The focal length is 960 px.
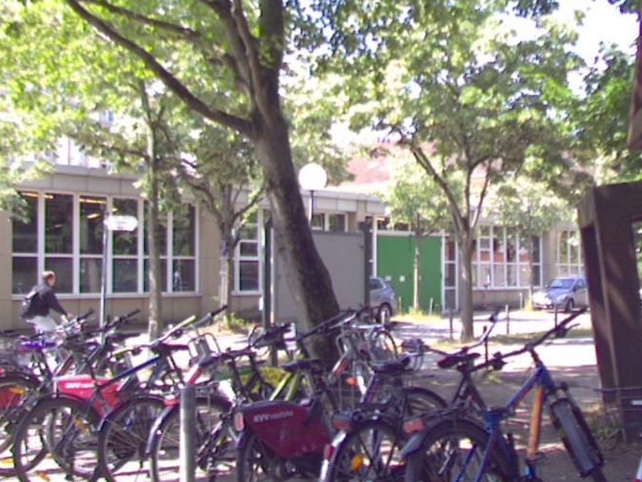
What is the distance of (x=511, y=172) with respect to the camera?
24819 millimetres

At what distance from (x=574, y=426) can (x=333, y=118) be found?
15632 mm

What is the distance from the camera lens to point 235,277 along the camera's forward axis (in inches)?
1332

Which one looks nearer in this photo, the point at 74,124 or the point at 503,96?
the point at 74,124

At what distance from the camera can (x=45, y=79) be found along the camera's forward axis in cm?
1559

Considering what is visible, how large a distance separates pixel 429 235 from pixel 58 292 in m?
13.6

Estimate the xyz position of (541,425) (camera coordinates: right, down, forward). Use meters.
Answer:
(2.22, 1.80, 9.52)

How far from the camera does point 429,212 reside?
35.5 m

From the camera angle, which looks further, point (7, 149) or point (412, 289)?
point (412, 289)

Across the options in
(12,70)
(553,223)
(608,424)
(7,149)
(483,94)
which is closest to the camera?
(608,424)

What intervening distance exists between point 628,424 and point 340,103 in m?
14.0

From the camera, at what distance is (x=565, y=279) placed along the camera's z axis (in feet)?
169

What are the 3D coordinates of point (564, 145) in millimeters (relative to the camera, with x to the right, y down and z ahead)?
(5465, -2066, 21246)

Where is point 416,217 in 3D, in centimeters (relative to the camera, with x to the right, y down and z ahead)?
(346, -81, 3414)

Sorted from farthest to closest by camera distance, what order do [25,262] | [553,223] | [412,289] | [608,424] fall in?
[553,223], [412,289], [25,262], [608,424]

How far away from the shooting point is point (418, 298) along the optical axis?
35888mm

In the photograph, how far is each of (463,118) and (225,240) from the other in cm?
982

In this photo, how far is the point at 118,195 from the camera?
29.8 m

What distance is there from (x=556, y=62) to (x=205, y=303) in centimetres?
1448

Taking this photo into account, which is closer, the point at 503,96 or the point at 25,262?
the point at 503,96

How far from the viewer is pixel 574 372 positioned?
16033 millimetres

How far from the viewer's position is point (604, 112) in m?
14.6

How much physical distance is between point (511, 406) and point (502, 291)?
36462 mm
